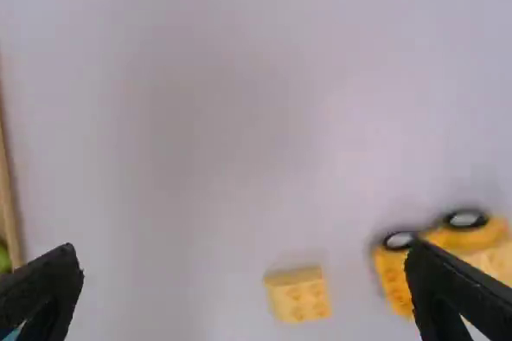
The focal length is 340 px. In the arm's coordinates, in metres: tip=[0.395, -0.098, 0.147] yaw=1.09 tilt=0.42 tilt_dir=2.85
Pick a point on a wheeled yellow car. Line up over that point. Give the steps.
Wheeled yellow car: at (476, 236)
Where the gripper would land: (262, 171)
Gap right in the picture ≈ 0.152 m
Gap up in the picture ≈ -0.043 m
Picture right, in the arm's axes = (cos(yaw), sin(yaw)) = (cos(1.09), sin(1.09)) = (0.462, 0.887)
Picture up, in the arm's axes = (-sin(yaw), cos(yaw)) = (-0.887, 0.462)
Move = gap right × picture right + gap up × picture up = 0.152 × (0.462, 0.887) + (-0.043) × (-0.887, 0.462) = (0.108, 0.115) m
Goal = tip + move = (0.395, -0.098) + (0.108, 0.115) = (0.503, 0.017) m
Distance to move = √(0.108² + 0.115²) = 0.158 m
Already lined up (within 0.02 m)? 0.158 ≥ 0.02, so no
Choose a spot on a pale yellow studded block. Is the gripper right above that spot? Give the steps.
Pale yellow studded block: at (297, 292)
Where the gripper would land: (262, 171)
Gap right in the picture ≈ 0.027 m
Gap up in the picture ≈ -0.093 m
Picture right, in the arm's axes = (cos(yaw), sin(yaw)) = (cos(1.09), sin(1.09)) = (0.462, 0.887)
Picture up, in the arm's axes = (-sin(yaw), cos(yaw)) = (-0.887, 0.462)
Move = gap right × picture right + gap up × picture up = 0.027 × (0.462, 0.887) + (-0.093) × (-0.887, 0.462) = (0.095, -0.019) m
Goal = tip + move = (0.395, -0.098) + (0.095, -0.019) = (0.490, -0.117) m
Distance to move = √(0.095² + (-0.019)²) = 0.097 m
Lined up (within 0.02 m)? 0.097 ≥ 0.02, so no
